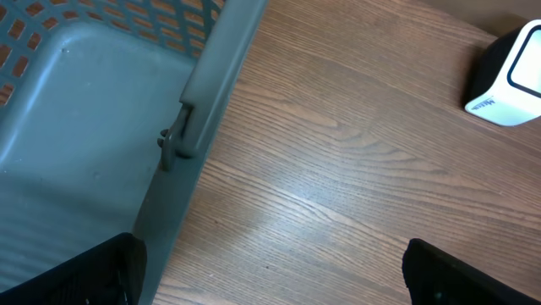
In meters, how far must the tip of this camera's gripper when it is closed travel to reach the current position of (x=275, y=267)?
0.30

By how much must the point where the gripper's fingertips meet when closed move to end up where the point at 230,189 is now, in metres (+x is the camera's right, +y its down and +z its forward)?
(-0.055, 0.015, 0.280)

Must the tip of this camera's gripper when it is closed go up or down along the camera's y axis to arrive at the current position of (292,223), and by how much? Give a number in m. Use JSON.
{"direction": "down", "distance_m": 0.062}

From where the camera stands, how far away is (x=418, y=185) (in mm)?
407

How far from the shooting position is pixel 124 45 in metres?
0.38

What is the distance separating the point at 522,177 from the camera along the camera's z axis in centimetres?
42.9

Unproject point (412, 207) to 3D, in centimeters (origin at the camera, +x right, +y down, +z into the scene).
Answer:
(20.8, 7.9, 40.2)

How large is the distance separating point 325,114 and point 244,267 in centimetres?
24.1

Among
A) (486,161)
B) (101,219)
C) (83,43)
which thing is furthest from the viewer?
(486,161)

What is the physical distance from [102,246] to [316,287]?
13.67 inches

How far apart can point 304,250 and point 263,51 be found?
0.29 m

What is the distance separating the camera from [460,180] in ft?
1.36

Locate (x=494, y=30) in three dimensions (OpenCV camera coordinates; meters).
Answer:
(0.373, -0.205, 0.455)

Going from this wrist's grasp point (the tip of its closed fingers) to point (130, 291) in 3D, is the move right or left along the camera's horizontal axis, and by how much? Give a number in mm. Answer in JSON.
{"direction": "left", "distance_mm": 45}

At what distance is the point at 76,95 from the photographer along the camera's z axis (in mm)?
367

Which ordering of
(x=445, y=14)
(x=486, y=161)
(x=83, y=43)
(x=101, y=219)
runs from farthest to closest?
1. (x=445, y=14)
2. (x=486, y=161)
3. (x=83, y=43)
4. (x=101, y=219)

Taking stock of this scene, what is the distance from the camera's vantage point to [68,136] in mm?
359

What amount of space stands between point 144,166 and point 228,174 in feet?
0.36

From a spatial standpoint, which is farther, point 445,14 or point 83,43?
point 445,14

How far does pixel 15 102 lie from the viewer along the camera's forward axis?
1.143ft

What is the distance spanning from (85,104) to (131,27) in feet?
0.39

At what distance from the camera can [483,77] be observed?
0.41 m

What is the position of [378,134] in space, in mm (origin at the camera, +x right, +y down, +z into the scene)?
(160, -29, 411)

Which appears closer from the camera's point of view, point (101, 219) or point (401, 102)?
point (101, 219)

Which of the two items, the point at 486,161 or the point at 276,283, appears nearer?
the point at 276,283

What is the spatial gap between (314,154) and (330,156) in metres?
0.02

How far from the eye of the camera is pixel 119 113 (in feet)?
1.22
